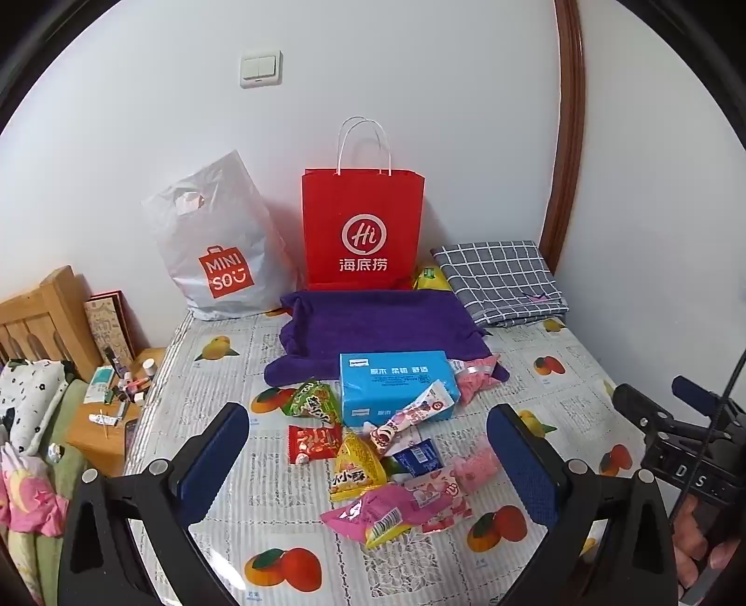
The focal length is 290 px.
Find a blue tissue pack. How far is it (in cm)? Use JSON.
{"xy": [379, 383], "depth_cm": 36.1}
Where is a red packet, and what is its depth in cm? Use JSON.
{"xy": [307, 443], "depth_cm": 32.3}
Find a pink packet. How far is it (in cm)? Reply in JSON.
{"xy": [390, 510], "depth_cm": 22.0}
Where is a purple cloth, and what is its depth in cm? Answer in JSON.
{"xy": [332, 322], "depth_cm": 55.4}
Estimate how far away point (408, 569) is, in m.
0.216
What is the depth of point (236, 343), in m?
0.489
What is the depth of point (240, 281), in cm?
49.8
